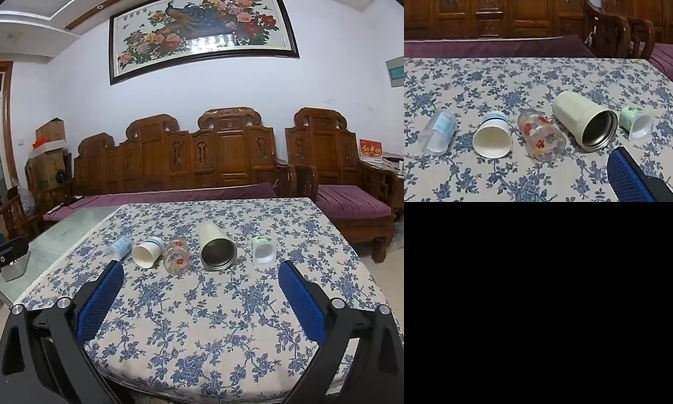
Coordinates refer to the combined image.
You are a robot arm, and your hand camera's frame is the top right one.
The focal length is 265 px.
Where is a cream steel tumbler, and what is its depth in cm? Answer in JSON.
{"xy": [586, 121], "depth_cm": 46.1}
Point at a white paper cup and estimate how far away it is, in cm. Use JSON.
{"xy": [492, 139], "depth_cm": 47.0}
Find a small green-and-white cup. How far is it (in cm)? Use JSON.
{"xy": [636, 122], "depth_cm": 50.7}
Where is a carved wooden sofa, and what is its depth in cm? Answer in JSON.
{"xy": [461, 0], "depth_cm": 151.8}
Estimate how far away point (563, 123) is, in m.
0.534
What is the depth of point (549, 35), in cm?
155.2
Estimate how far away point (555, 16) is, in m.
1.535
